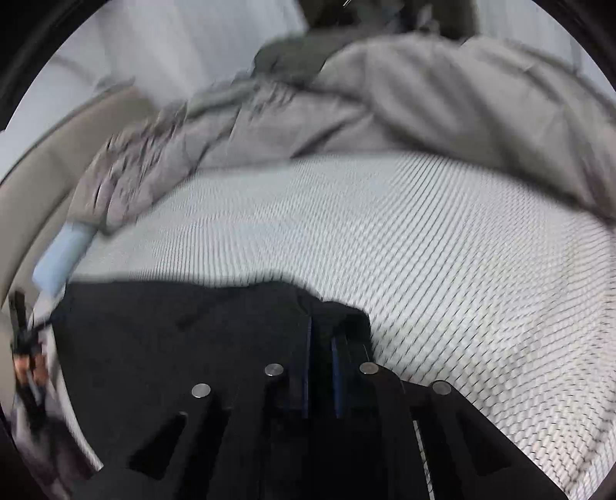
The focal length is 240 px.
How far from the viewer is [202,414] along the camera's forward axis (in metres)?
0.057

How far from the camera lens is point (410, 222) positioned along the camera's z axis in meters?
0.263

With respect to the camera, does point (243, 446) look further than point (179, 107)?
No

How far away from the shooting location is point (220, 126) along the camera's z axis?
22.19 inches

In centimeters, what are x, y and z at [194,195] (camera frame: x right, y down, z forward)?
(-31.1, -17.2, 53.1)

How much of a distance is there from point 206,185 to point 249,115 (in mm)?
211

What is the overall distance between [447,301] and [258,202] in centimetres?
33.7

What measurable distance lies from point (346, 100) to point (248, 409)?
46.9cm

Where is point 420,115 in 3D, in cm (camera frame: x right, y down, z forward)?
(15.8, -22.1, 28.1)

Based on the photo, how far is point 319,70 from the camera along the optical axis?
0.375 meters

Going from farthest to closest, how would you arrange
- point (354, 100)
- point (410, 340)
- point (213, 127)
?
point (213, 127)
point (354, 100)
point (410, 340)

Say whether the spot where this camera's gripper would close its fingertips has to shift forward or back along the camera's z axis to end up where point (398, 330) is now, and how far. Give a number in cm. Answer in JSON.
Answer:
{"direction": "forward", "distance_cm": 5.8}

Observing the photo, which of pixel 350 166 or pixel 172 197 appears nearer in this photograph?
pixel 350 166

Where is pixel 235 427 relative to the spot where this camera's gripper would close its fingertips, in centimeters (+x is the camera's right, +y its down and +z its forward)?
(-2.4, 1.0, -7.7)

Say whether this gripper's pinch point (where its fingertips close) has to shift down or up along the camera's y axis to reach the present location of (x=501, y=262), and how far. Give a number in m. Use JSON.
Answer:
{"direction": "up", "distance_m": 0.037}

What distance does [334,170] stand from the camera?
39.4 centimetres

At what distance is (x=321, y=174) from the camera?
0.397 metres

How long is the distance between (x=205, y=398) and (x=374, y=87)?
43.5 cm

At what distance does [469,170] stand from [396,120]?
139 millimetres

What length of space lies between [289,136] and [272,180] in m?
0.102

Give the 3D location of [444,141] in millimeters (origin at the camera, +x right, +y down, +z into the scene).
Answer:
(194, -182, 285)

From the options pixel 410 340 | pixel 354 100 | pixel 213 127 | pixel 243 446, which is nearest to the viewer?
pixel 243 446

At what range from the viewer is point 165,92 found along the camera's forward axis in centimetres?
121.4

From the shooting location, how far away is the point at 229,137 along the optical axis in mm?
535

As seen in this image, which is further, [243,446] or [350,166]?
[350,166]

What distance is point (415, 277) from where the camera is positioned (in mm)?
215

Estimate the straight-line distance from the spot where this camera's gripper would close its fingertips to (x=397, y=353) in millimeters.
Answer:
87
